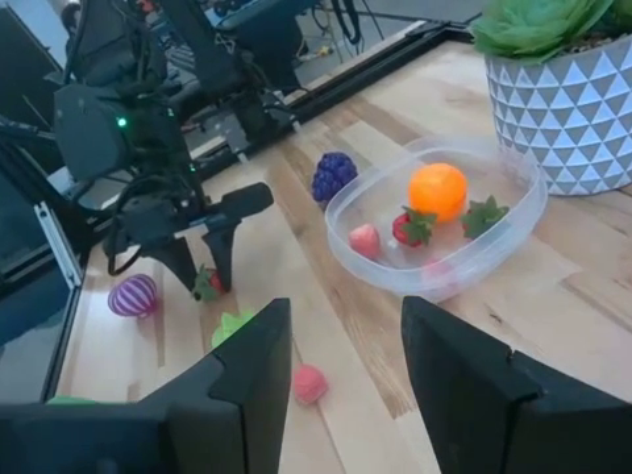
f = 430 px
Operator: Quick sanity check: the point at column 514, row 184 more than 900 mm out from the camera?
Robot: No
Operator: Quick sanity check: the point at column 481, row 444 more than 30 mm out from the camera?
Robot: Yes
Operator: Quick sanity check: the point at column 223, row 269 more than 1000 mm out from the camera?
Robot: No
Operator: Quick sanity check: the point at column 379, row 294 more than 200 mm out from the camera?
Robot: Yes
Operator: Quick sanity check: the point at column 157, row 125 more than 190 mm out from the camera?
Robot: Yes
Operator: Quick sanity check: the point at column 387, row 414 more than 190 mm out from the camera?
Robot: Yes
